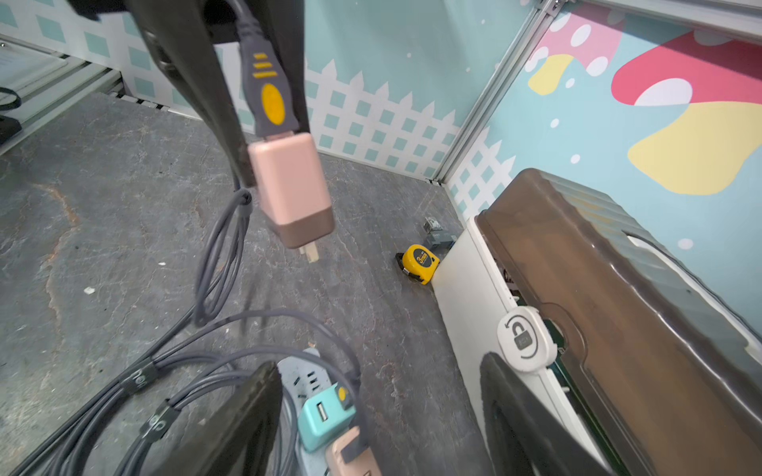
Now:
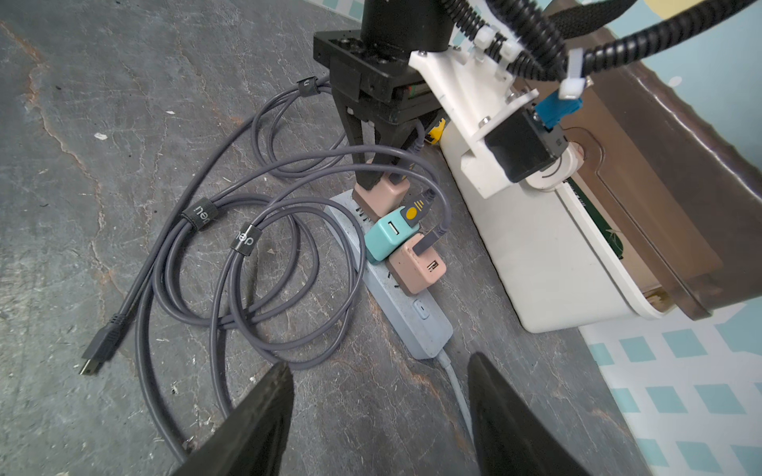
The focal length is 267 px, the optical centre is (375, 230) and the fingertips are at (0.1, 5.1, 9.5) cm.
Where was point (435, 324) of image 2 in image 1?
out of view
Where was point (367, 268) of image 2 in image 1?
[301, 457]
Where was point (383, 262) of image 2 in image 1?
[319, 452]
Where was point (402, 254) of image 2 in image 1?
[331, 456]
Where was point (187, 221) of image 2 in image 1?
[121, 386]
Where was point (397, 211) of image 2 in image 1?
[330, 389]
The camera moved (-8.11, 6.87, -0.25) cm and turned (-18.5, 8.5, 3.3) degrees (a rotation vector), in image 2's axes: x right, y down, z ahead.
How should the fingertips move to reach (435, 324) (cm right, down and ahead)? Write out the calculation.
In image 1: out of view, so can't triangulate
Depth ≈ 26.1 cm
Right of the camera ≈ 5.9 cm
Down from the camera ≈ 8.5 cm
From the fingertips = (right, down, depth) − fingertips = (5.9, 8.5, 26.1) − (0.1, 5.1, 9.5) = (5.8, 3.4, 16.6) cm
Between the fingers? no
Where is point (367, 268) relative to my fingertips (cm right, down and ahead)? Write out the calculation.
In image 1: (301, 457)
Lens distortion: small
Corrected for the turn = (301, 457) rotated by (18.5, -8.5, -3.3) degrees = (284, 347)
Shift in x = 284 − 367 = -83 px
Pixels from centre = 284 − 375 = -91 px
Depth = (focal length × move right − pixels from centre × move ahead) ÷ shift = (267 × (-8.11) − (-91) × (-0.25)) ÷ (-83) = (-2165.37 − 22.75) ÷ (-83) = -2188.12 ÷ (-83) = 26.4 cm
Right of the camera ≈ -0.8 cm
Down from the camera ≈ 3.5 cm
From the fingertips = (right, down, depth) − fingertips = (-0.8, 3.5, 26.4) − (0.1, 5.1, 9.5) = (-0.9, -1.6, 16.9) cm
Between the fingers? no
